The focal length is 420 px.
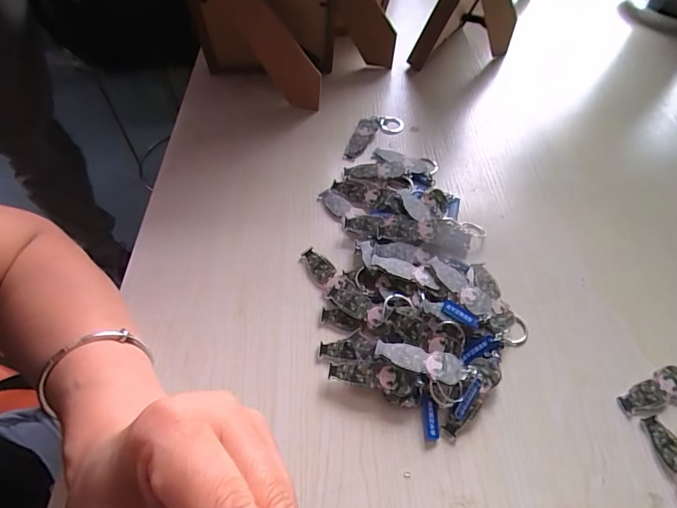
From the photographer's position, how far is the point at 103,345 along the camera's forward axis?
23.7cm

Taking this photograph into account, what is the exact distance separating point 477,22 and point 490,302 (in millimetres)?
408

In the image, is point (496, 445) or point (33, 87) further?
point (33, 87)

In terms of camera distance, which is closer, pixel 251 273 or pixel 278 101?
pixel 251 273

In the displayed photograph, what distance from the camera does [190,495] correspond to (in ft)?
0.404

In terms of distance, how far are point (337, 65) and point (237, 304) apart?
0.370 m

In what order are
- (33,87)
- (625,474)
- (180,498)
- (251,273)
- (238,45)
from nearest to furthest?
(180,498)
(625,474)
(251,273)
(238,45)
(33,87)

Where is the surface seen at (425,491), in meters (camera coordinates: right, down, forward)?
(0.053, 0.145, 0.252)

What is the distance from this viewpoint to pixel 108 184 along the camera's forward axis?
1442mm

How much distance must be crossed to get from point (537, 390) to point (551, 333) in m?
0.050

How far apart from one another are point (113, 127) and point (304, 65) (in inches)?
43.90

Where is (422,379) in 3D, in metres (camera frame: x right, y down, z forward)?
(0.057, 0.084, 0.278)

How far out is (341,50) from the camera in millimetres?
544

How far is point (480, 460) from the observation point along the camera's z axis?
263 mm

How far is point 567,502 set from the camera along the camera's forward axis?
249mm

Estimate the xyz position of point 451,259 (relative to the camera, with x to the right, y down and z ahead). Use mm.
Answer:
(94, 5, 342)

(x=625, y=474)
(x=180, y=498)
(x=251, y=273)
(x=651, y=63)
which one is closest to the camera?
(x=180, y=498)

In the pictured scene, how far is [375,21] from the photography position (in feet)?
1.631

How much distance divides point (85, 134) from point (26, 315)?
4.349 ft

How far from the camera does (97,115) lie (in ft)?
4.242

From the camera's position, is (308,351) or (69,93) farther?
(69,93)

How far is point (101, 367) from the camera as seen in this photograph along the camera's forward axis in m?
0.223

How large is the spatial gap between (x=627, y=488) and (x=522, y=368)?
3.59 inches
